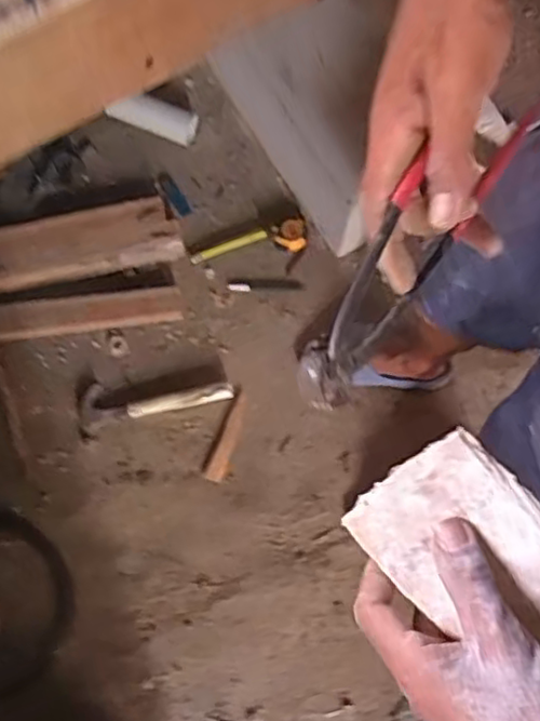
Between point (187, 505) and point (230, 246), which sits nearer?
point (187, 505)

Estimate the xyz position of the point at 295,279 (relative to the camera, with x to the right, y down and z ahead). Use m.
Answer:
(0.047, -0.156, 1.406)

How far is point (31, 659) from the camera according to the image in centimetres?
117.1

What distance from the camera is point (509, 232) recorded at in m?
0.60

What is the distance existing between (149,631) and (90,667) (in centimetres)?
12.2

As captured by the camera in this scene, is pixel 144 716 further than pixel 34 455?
No

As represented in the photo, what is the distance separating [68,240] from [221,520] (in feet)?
2.06

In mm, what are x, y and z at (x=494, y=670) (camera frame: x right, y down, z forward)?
(103, 143, 316)

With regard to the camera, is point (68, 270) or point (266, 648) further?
point (68, 270)

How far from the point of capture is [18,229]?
137.2 centimetres

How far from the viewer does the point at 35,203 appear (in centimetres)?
140.3

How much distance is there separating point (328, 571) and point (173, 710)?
0.37m

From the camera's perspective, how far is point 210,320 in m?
1.38

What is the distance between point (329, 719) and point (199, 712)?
22.9cm

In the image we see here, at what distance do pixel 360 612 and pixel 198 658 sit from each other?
0.93 meters

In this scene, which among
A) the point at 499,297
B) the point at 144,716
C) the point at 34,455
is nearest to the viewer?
the point at 499,297

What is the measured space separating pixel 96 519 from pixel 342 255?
69.4 centimetres

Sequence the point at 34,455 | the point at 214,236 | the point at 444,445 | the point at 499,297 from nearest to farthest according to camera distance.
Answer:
the point at 444,445
the point at 499,297
the point at 34,455
the point at 214,236

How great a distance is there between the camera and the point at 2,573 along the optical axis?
1.22 metres

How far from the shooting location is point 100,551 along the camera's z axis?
1.25 metres

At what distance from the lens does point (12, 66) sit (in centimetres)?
52.1

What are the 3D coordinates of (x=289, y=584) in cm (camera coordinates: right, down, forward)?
(3.6, 40.6, 123.3)

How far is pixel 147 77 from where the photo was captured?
0.63 metres
